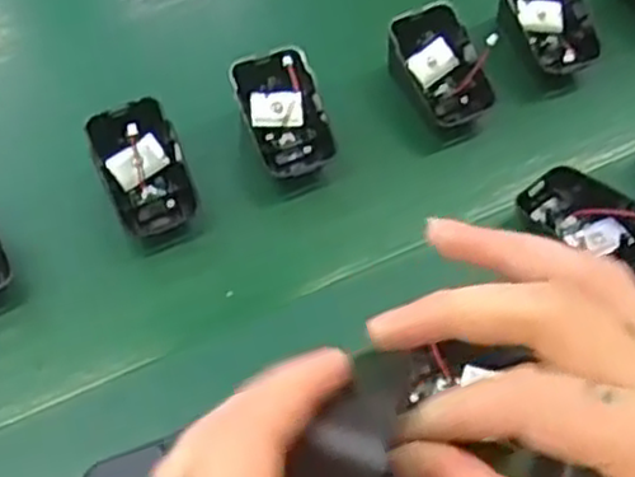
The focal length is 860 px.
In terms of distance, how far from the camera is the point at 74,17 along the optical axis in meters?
0.518

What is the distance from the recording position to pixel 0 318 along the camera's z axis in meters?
0.434

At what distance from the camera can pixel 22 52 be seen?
509 millimetres

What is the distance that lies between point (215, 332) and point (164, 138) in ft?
0.352

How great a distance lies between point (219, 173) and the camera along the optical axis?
47.9 centimetres

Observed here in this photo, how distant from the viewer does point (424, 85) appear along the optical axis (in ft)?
1.643

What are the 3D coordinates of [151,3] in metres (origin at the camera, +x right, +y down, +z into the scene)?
(-0.103, -0.146, 0.528)

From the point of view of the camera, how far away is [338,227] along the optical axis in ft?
1.531

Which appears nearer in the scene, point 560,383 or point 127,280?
point 560,383

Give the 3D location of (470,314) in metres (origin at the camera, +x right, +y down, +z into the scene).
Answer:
(0.042, 0.021, 0.244)

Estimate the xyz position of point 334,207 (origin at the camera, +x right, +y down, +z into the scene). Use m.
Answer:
(0.009, -0.017, 0.477)

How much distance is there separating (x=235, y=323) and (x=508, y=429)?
0.225m

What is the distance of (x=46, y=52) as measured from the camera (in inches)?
19.98

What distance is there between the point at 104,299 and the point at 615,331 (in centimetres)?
28.0

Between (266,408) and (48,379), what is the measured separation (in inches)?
9.27

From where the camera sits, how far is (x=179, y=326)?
43.6 cm

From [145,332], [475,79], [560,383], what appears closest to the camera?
[560,383]

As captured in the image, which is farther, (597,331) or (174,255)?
(174,255)

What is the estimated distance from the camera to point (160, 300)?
1.451ft

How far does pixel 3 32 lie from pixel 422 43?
9.99 inches

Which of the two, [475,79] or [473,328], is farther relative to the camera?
[475,79]

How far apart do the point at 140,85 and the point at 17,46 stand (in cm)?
8.3

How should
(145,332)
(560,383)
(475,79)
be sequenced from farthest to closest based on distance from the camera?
(475,79)
(145,332)
(560,383)
